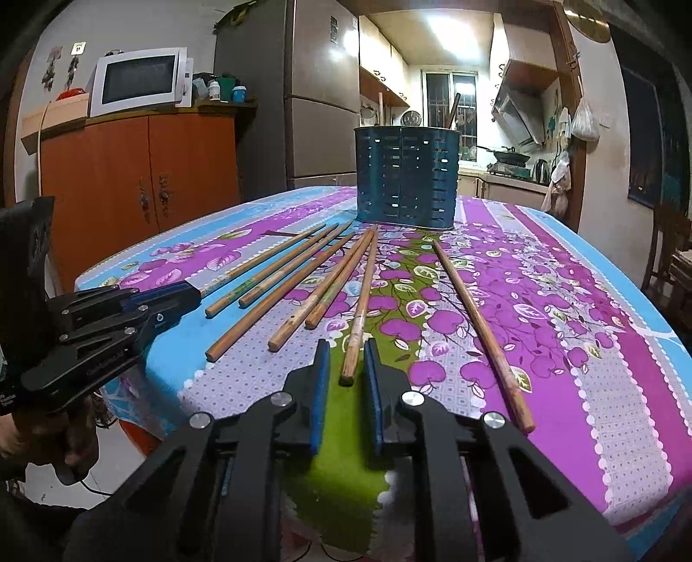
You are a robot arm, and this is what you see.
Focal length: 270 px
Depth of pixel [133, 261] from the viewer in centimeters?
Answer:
About 28.2 centimeters from the camera.
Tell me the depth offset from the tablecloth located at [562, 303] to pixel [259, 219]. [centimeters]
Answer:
Around 26.0 centimeters deeper.
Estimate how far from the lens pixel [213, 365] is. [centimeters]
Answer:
Somewhere near 12.4 centimeters.
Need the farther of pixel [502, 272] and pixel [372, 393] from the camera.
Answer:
Pixel [502, 272] is further away.
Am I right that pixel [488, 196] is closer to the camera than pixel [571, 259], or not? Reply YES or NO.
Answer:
NO
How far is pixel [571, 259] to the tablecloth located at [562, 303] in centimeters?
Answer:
Around 16.0 centimeters.
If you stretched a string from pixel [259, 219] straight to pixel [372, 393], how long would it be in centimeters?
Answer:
Best guess: 40.5 centimeters.
